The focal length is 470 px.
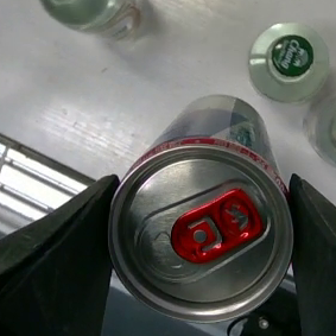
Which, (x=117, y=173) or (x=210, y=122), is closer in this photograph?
(x=210, y=122)

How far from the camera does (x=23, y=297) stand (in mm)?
82

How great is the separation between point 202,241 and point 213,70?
1.182 ft

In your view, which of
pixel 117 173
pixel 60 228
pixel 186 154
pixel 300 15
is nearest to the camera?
pixel 60 228

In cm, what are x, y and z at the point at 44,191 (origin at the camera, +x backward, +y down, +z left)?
(-52.1, 2.4, 13.1)

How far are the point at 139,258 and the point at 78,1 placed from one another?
267 millimetres

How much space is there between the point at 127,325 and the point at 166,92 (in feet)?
0.836

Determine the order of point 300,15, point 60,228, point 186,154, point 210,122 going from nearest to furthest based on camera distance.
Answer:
point 60,228 → point 186,154 → point 210,122 → point 300,15

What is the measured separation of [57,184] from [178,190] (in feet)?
1.336

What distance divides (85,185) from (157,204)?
0.390 meters

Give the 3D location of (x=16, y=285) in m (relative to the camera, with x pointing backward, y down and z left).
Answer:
(-0.080, 0.019, 0.024)

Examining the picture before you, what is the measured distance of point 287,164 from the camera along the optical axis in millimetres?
464

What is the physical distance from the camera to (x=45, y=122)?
1.673 ft

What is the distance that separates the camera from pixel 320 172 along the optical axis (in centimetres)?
45.8

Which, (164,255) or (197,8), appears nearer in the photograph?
(164,255)

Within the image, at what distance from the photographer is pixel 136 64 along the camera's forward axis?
1.577 feet

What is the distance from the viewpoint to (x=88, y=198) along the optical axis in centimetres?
12.5

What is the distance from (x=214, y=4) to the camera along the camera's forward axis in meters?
0.455

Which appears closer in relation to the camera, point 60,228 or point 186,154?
point 60,228

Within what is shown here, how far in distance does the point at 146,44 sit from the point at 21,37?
135mm

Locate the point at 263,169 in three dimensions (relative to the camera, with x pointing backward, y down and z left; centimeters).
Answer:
(-12.4, 0.0, -2.5)

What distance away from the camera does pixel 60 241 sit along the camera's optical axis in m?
0.099

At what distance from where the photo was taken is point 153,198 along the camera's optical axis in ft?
0.425
